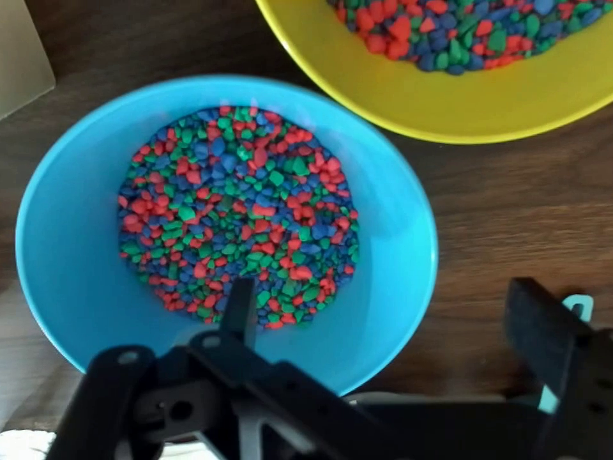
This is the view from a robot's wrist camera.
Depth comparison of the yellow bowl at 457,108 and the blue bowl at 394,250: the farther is the blue bowl.
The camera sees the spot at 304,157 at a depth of 8.9 inches.
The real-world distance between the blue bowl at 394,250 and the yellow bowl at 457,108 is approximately 2.7 inches.
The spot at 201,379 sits 4.3 inches from the camera.
